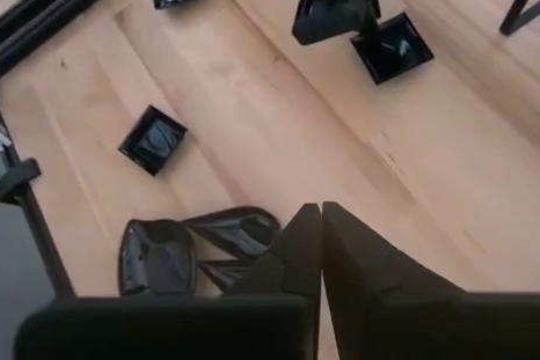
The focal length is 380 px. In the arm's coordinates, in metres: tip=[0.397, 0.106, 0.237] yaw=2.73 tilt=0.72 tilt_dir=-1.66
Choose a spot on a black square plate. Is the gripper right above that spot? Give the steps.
Black square plate: pixel (393, 52)
Spot straight below the gripper: (373, 259)
Error right in the picture ≈ 0.035 m
Error up in the picture ≈ 0.201 m
Picture right, in the arm's axes = (cos(yaw), sin(yaw)) = (cos(2.73), sin(2.73)) = (-0.916, 0.400)
Picture up, in the arm's axes = (-sin(yaw), cos(yaw)) = (-0.400, -0.916)
Move = error right * picture right + error up * picture up = 0.035 * (-0.916, 0.400) + 0.201 * (-0.400, -0.916) = (-0.112, -0.170) m
Goal = tip + move = (0.397, 0.106) + (-0.112, -0.170) = (0.285, -0.064) m
Distance to move = sqrt((-0.112)^2 + (-0.170)^2) = 0.204 m
Lined up (within 0.02 m)? 0.204 >= 0.02, so no
